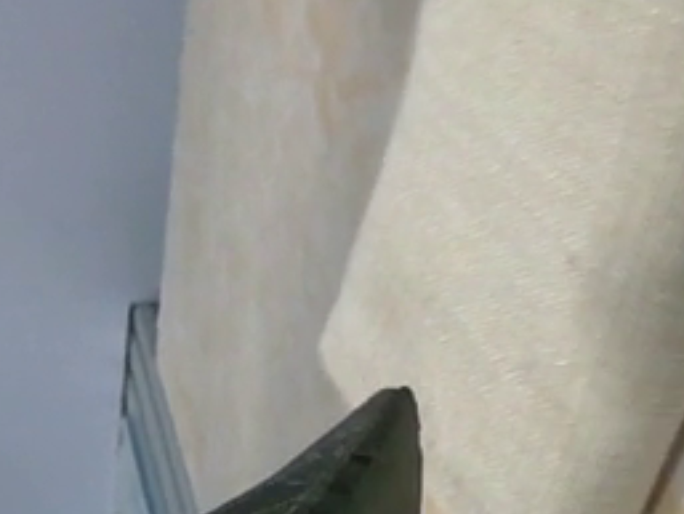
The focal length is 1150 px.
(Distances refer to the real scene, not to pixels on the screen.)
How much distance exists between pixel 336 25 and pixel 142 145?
323 millimetres

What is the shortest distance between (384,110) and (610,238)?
0.531 ft

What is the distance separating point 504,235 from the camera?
0.186 m

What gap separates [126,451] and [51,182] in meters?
0.181

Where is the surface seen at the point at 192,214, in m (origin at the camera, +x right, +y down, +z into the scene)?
(-0.065, -0.020, 0.562)

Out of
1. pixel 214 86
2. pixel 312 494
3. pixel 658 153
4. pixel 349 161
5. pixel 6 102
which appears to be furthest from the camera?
pixel 6 102

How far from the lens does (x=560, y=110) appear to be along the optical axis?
0.553 feet

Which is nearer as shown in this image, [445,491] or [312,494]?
[312,494]

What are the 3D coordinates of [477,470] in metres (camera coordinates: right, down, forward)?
(0.024, 0.037, 0.199)

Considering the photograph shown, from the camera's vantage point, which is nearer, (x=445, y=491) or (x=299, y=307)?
(x=445, y=491)

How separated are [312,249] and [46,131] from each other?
0.303 m

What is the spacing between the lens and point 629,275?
0.530 ft

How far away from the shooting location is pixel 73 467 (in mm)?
773

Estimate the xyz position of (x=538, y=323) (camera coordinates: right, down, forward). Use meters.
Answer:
(0.031, 0.011, 0.180)

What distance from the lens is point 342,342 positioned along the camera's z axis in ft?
0.771

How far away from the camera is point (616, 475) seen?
0.178 m

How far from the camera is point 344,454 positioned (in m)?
0.119

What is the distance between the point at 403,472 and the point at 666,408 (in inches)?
2.17

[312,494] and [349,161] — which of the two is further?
[349,161]

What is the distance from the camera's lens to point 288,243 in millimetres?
409

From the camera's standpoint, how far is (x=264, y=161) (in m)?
0.436

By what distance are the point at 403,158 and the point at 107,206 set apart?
0.481 meters

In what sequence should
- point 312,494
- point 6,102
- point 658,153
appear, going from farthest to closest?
point 6,102, point 658,153, point 312,494
